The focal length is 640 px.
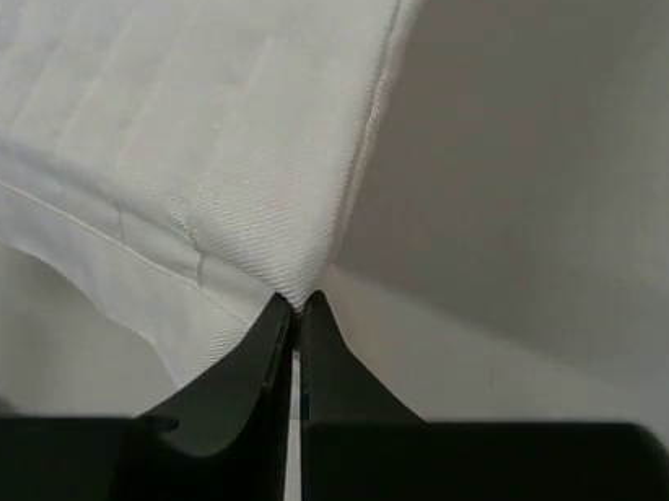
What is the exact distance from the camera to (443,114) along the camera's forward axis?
0.356 metres

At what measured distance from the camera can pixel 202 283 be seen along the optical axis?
0.177m

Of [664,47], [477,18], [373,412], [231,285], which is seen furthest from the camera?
[477,18]

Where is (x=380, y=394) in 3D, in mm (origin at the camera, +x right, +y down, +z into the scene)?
(6, 20, 88)

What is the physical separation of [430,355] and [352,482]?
1.105ft

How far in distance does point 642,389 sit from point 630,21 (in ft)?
0.567

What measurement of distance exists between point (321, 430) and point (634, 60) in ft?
1.038

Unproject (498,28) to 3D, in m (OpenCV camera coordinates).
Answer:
(0.088, -0.118, 0.337)

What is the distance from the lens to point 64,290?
58.6 cm

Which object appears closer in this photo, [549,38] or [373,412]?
[373,412]

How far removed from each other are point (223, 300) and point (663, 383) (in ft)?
0.727

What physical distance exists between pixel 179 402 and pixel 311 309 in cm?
4.9

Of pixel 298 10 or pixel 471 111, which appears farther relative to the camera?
pixel 471 111

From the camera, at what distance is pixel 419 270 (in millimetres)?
364

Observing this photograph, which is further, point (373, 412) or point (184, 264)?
point (184, 264)

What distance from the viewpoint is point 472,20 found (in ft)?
1.133

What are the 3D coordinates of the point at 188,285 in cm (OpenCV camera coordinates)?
(-4.2, 1.0, 18.3)

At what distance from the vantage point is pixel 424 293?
0.363 metres

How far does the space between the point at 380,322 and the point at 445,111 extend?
0.420ft

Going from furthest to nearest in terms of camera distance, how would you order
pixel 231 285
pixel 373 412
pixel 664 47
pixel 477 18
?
pixel 477 18, pixel 664 47, pixel 231 285, pixel 373 412

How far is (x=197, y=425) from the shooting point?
7.6 centimetres

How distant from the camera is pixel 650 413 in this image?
0.295 m

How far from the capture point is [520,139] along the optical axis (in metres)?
0.330
